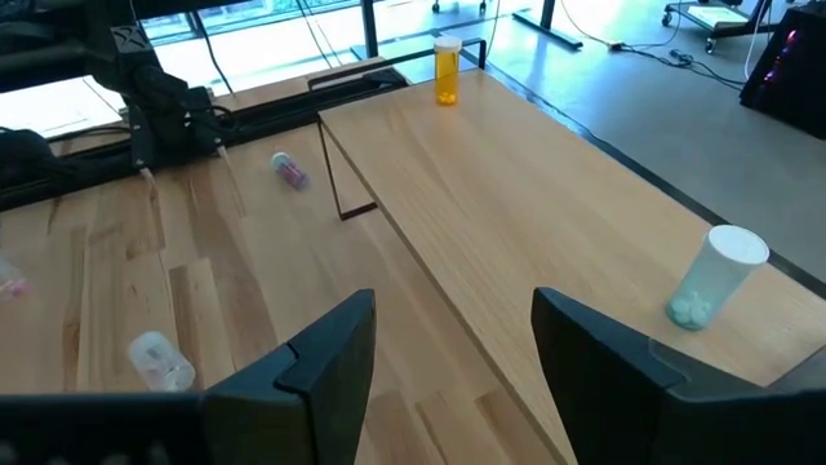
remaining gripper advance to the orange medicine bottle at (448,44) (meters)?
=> The orange medicine bottle at (448,44) is 0.329 m ahead.
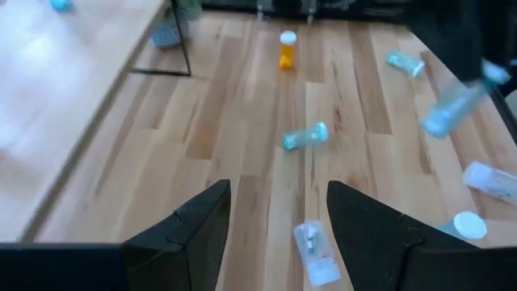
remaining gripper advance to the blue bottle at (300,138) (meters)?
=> The blue bottle at (300,138) is 0.261 m ahead.
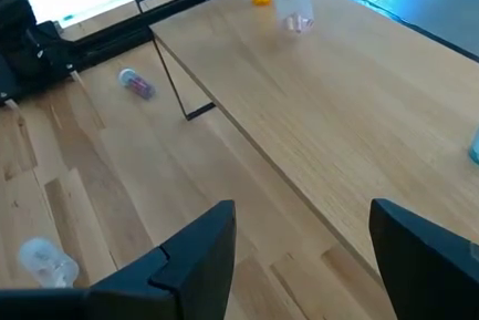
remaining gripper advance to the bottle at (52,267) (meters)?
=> The bottle at (52,267) is 0.207 m ahead.
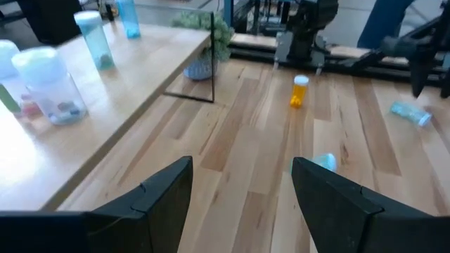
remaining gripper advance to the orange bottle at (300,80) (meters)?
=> The orange bottle at (300,80) is 0.346 m ahead.
